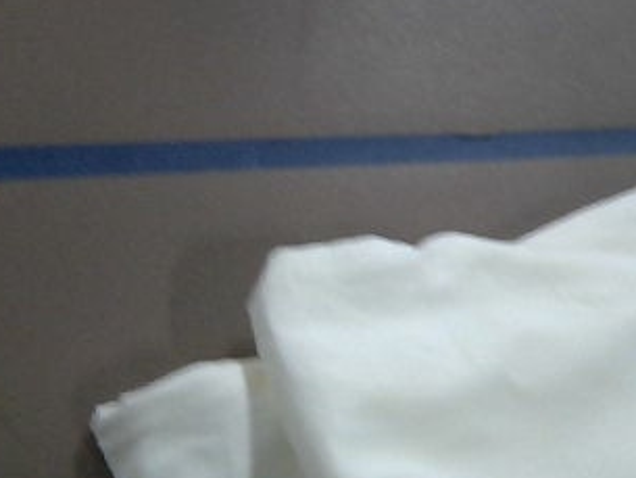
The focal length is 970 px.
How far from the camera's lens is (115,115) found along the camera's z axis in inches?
11.42

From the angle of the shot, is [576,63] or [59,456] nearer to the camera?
[59,456]

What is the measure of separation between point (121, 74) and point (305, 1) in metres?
0.063

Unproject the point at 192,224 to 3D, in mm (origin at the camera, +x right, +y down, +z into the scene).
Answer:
(-35, -4, 281)

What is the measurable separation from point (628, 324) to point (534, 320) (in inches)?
1.15

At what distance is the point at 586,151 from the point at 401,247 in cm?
7.9

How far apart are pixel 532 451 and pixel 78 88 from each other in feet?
0.543

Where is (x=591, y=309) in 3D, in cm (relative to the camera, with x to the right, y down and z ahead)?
(8.0, 2.1, 27.7)

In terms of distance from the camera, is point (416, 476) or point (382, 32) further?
point (382, 32)

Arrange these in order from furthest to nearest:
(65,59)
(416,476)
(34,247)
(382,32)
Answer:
(382,32) → (65,59) → (34,247) → (416,476)

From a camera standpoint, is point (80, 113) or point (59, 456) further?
point (80, 113)

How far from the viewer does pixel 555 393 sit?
264 mm

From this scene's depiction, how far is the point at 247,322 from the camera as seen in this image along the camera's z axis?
0.274 m

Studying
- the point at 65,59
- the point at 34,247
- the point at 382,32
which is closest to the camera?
the point at 34,247

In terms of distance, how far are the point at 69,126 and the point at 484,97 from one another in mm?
127

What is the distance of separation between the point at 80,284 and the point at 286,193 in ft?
0.206

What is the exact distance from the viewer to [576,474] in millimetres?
259

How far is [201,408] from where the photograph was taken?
0.254 metres

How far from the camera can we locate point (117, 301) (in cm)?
27.1

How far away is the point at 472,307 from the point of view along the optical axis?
0.272 meters

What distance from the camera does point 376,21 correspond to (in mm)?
316

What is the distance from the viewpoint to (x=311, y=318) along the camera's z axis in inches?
10.28

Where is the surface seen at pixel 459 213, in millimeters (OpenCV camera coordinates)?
(43, -8, 295)
